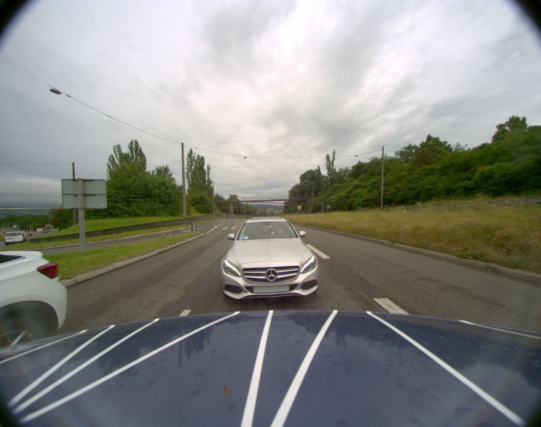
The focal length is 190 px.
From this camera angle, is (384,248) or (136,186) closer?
(384,248)

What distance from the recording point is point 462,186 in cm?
2229

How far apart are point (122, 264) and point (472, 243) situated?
1117cm

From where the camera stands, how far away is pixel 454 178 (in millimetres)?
23741

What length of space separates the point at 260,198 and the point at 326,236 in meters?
63.6

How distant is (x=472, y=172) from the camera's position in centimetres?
2229

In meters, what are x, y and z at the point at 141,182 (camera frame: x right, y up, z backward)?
(-20.17, 5.22, -29.54)

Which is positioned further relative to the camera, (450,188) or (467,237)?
(450,188)

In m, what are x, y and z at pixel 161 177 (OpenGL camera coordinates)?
(-17.49, 6.01, -30.15)

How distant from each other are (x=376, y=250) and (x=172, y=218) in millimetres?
25996

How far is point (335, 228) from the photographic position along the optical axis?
1465cm

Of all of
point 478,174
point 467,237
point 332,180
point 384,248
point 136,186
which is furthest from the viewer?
point 332,180

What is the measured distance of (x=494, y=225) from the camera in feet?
19.1

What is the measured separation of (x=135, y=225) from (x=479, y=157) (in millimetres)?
41021

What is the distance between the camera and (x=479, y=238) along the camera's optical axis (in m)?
5.82

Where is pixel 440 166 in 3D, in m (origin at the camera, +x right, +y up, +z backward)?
(24.41, 7.14, -27.37)

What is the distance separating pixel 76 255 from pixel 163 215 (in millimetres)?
21456

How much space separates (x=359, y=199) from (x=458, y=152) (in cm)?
1711

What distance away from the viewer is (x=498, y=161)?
2139 centimetres

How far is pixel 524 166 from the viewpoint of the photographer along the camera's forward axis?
17532 millimetres

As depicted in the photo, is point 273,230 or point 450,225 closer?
point 273,230

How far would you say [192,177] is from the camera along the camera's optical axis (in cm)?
6837

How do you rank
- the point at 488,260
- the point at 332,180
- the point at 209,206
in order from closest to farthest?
1. the point at 488,260
2. the point at 209,206
3. the point at 332,180
